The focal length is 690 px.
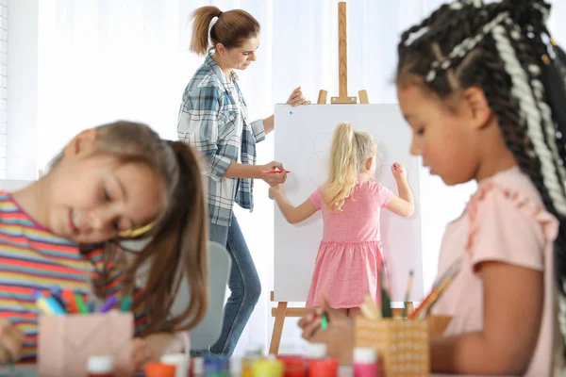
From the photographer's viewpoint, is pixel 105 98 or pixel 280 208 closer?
pixel 280 208

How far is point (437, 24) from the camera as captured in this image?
948 mm

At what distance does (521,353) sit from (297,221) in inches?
93.9

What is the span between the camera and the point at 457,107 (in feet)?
3.09

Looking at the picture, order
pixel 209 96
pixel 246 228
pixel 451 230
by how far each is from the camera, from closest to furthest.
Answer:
pixel 451 230, pixel 209 96, pixel 246 228

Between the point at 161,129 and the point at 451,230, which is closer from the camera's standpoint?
the point at 451,230

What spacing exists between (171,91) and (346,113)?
149cm

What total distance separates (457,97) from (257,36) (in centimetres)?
227

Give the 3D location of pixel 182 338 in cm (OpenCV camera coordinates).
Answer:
(-16, 25, 113)

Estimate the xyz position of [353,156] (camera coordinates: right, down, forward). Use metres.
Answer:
(0.31, -0.14, 3.07)

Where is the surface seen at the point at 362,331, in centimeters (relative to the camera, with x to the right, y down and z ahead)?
(9, 16, 75)

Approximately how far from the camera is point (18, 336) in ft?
2.79

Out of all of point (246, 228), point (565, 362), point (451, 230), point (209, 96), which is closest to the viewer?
point (565, 362)

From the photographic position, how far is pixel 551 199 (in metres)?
0.84

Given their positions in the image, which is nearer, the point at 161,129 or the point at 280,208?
the point at 280,208

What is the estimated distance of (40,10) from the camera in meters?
4.39

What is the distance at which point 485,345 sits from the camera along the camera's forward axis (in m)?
0.80

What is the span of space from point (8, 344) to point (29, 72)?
153 inches

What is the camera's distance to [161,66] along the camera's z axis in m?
4.36

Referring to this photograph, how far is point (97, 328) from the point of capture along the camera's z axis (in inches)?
29.5

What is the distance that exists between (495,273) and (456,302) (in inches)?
5.2

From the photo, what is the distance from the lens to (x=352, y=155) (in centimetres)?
307

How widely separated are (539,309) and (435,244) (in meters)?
3.31
